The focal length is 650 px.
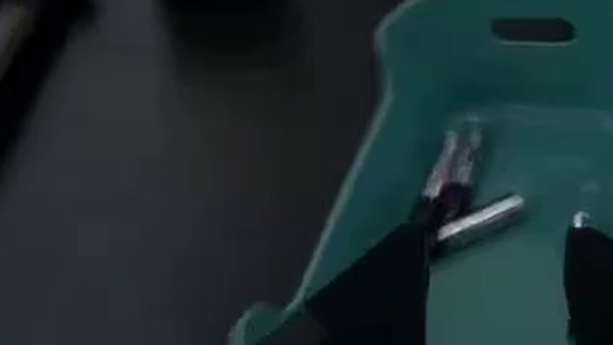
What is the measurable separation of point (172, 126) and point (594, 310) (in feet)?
0.936

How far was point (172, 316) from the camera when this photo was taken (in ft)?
0.907

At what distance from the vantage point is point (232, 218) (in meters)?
0.292

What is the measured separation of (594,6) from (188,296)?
19.3 centimetres

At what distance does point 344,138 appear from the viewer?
0.953ft

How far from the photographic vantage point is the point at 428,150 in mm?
249

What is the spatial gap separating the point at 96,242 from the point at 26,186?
0.239ft

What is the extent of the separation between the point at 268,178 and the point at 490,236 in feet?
0.361

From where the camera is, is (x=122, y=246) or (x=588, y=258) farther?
(x=122, y=246)

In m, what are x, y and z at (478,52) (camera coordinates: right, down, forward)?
(0.065, -0.045, 0.237)

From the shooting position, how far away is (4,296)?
1.074 ft

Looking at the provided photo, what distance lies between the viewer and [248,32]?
36.6 centimetres

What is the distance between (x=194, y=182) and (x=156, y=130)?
49 mm

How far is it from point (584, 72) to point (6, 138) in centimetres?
32.5

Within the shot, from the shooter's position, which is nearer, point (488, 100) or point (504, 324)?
point (504, 324)

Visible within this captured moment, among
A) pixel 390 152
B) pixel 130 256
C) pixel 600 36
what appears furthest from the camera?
pixel 130 256

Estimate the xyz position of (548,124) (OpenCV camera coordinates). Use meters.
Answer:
(0.093, -0.018, 0.239)

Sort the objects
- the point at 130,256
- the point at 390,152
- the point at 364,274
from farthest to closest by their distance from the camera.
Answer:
the point at 130,256, the point at 390,152, the point at 364,274

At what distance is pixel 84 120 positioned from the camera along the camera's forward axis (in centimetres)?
38.4

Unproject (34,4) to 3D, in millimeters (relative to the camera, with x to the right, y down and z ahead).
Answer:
(-172, -109, 452)

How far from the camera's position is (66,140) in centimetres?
37.9

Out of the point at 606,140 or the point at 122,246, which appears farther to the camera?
the point at 122,246

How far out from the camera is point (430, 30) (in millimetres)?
234
